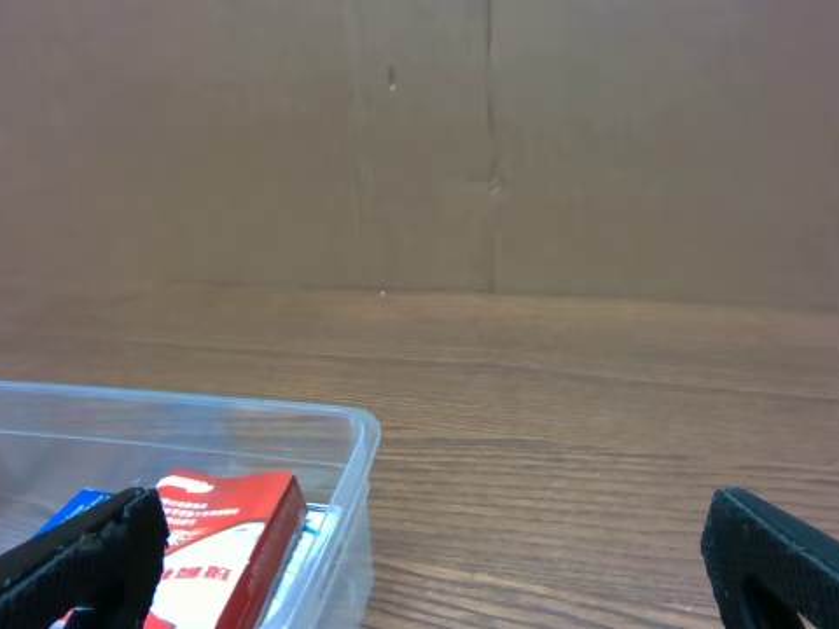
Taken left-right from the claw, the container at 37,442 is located 23.8 centimetres left.
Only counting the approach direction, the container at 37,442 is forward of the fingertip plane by 20.5 centimetres.
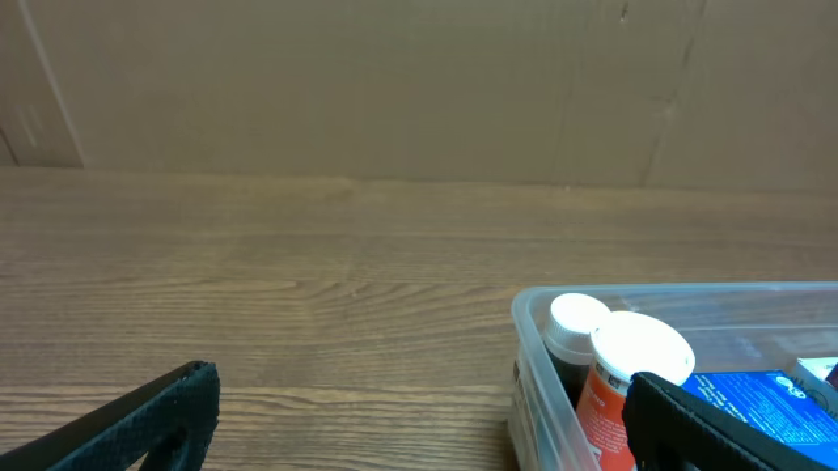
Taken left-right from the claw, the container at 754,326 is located 21.9 centimetres right.
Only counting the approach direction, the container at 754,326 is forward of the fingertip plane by 15.1 centimetres.
